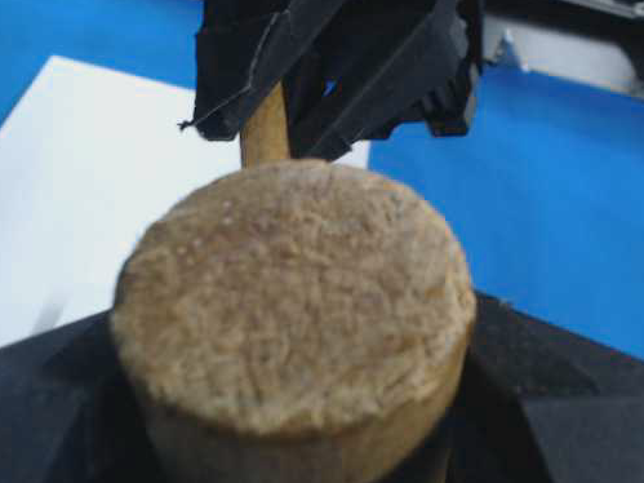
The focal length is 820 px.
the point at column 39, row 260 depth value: 43.3 centimeters
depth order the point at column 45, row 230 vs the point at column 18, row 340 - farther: the point at column 45, row 230
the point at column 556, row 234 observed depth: 54.9 centimeters
